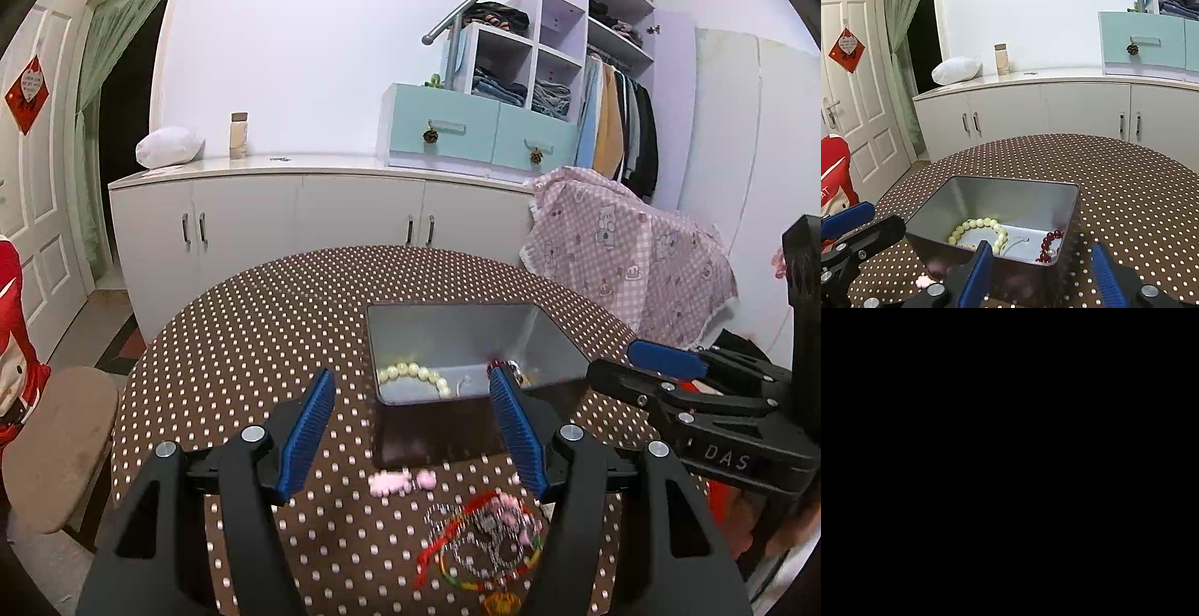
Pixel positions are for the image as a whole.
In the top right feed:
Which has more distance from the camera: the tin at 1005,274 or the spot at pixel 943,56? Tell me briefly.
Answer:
That's the spot at pixel 943,56.
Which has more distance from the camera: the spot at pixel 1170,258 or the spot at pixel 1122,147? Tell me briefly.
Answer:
That's the spot at pixel 1122,147.
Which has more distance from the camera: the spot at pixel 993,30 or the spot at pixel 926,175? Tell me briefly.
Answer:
That's the spot at pixel 993,30.
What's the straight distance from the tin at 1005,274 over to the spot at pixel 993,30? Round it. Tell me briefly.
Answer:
Approximately 154 centimetres.
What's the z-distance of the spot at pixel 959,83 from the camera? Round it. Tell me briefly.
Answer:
I'd estimate 133 centimetres.
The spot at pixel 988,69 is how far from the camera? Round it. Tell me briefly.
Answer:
152 centimetres, roughly.
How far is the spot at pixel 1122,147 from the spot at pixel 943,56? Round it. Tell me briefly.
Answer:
Roughly 160 centimetres in a straight line.
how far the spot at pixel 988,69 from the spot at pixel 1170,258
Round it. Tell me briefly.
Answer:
My estimate is 155 centimetres.
